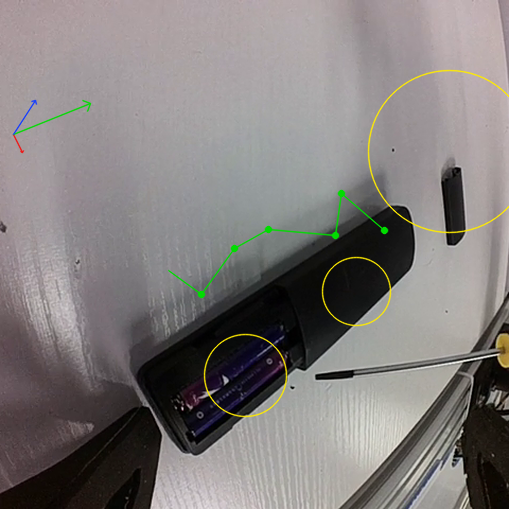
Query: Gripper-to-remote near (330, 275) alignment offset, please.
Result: 0.8 centimeters right, 1.8 centimeters up
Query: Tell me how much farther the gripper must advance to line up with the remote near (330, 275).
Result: 6.0 centimeters
